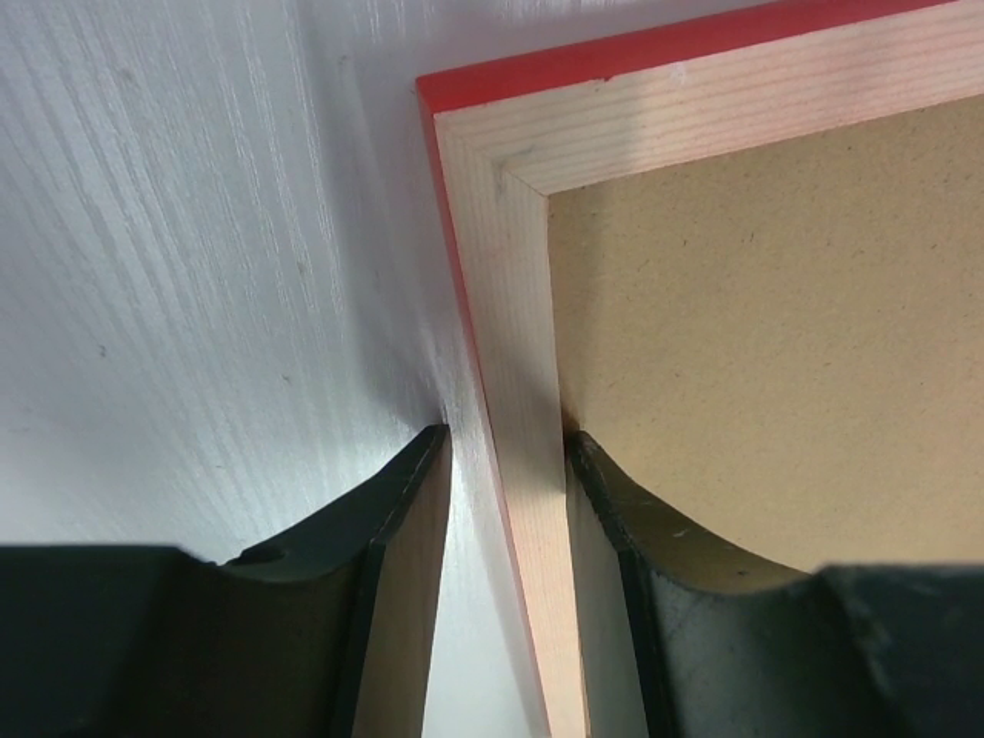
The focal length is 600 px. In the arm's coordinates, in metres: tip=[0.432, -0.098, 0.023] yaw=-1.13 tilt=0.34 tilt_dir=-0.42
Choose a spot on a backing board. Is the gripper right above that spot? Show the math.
Backing board: at (769, 308)
Going straight down, the gripper lands at: (503, 447)
Offset right in the picture ≈ 0.060 m
Offset up in the picture ≈ 0.035 m
Picture right, in the arm's axes = (cos(yaw), sin(yaw)) = (cos(-1.13), sin(-1.13)) = (0.427, -0.904)
Picture up, in the arm's axes = (-sin(yaw), cos(yaw)) = (0.904, 0.427)
Move = offset right × picture right + offset up × picture up = 0.060 × (0.427, -0.904) + 0.035 × (0.904, 0.427) = (0.057, -0.039) m
Goal = tip + move = (0.432, -0.098) + (0.057, -0.039) = (0.489, -0.137) m
Length of the move = √(0.057² + (-0.039)²) = 0.069 m
Lined up (within 0.02 m)? 0.069 ≥ 0.02, so no
